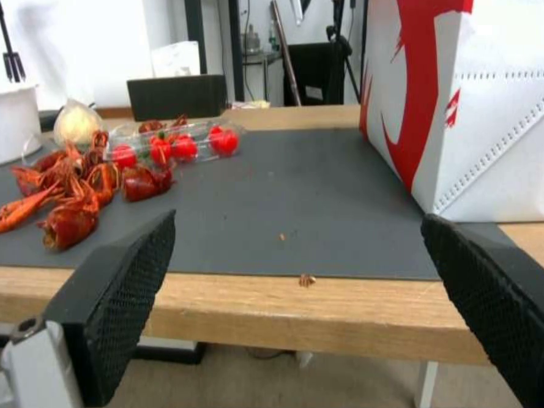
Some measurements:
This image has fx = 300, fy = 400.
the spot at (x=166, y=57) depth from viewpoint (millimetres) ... 767
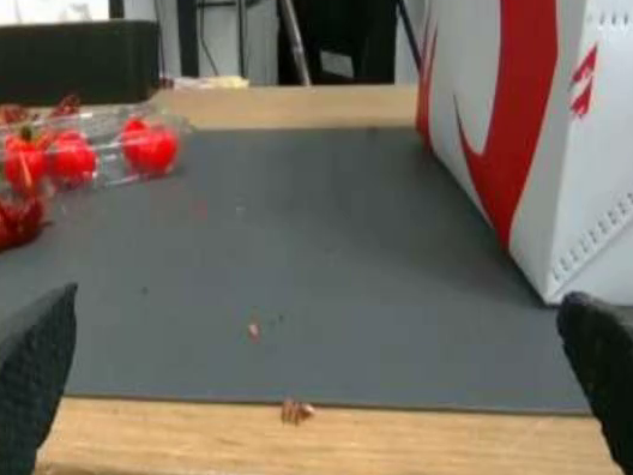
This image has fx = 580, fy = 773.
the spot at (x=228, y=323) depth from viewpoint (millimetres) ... 273
